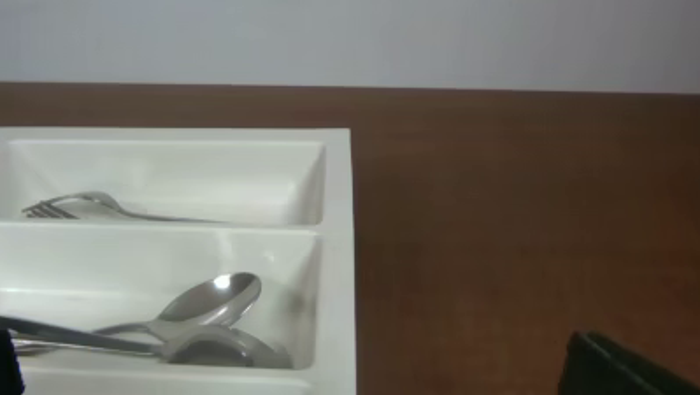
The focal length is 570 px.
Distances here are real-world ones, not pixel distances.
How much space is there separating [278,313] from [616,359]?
265mm

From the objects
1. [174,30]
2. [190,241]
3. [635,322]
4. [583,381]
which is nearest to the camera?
[583,381]

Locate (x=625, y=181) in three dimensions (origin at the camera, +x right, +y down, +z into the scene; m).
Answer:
(0.214, -0.014, 0.474)

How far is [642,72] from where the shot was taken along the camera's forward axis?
23.90 inches

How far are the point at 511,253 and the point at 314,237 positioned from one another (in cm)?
14.4

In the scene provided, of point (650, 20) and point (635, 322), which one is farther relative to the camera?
point (650, 20)

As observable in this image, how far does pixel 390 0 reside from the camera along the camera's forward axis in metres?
0.568

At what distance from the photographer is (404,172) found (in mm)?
475

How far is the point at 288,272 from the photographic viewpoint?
33.6 centimetres

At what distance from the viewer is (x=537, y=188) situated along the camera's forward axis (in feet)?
1.515

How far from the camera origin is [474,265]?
38.2 cm

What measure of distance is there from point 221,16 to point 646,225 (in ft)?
1.400

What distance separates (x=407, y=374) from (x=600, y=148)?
1.029ft

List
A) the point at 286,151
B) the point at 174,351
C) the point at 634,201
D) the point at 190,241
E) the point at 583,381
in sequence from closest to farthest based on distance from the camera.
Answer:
the point at 583,381, the point at 174,351, the point at 190,241, the point at 286,151, the point at 634,201

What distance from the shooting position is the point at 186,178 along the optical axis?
419mm

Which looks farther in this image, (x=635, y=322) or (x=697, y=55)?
(x=697, y=55)

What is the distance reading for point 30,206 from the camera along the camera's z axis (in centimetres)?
40.6

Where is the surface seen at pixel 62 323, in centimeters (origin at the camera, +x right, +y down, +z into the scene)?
(-16.8, 7.4, 32.1)

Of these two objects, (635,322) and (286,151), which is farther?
(286,151)

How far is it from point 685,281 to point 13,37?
659 mm

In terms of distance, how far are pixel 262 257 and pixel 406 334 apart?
0.300 feet

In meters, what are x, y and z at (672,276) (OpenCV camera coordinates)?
(0.198, 0.048, 0.381)

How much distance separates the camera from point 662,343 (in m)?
0.336
